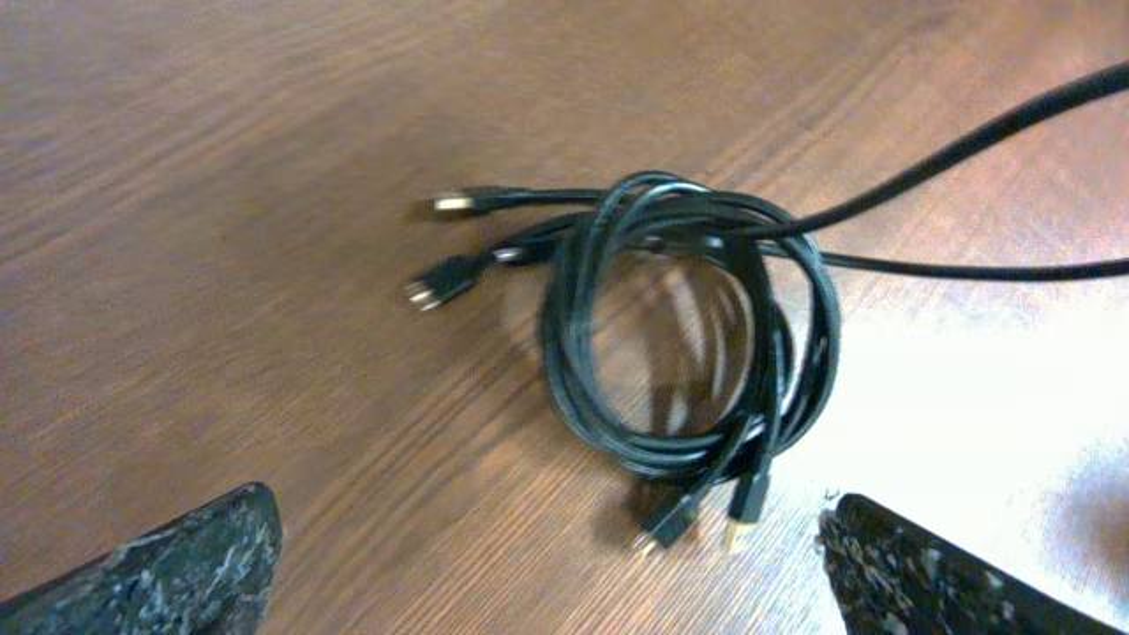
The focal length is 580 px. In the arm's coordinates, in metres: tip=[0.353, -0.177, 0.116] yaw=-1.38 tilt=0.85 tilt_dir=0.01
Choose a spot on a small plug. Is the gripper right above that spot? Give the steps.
Small plug: pixel (750, 493)
Going straight down, the gripper lands at: (490, 533)
Error right in the picture: about 0.092 m
Error up in the picture: about 0.015 m
Picture right, in the arm's axes = (cos(yaw), sin(yaw)) = (cos(-1.38), sin(-1.38)) = (0.190, -0.982)
Picture up, in the arm's axes = (-sin(yaw), cos(yaw)) = (0.982, 0.190)
Move = error right * picture right + error up * picture up = 0.092 * (0.190, -0.982) + 0.015 * (0.982, 0.190) = (0.032, -0.087) m
Goal = tip + move = (0.353, -0.177) + (0.032, -0.087) = (0.385, -0.264) m
Distance to move = sqrt(0.032^2 + (-0.087)^2) = 0.093 m
Lined up (within 0.02 m)? 0.093 >= 0.02, so no
